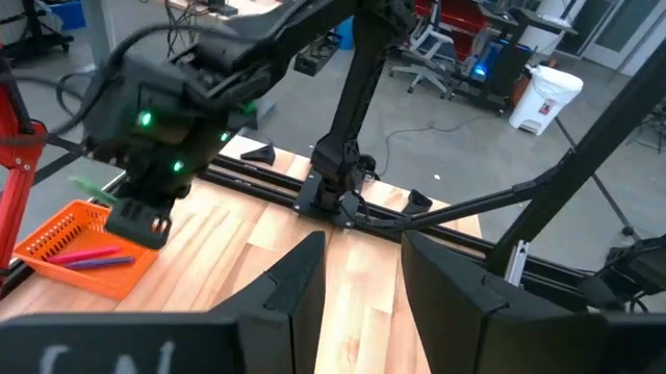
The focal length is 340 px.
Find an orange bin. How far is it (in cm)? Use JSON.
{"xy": [73, 233], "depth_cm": 52.3}
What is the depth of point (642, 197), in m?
3.189
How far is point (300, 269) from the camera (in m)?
0.076
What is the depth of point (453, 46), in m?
3.934
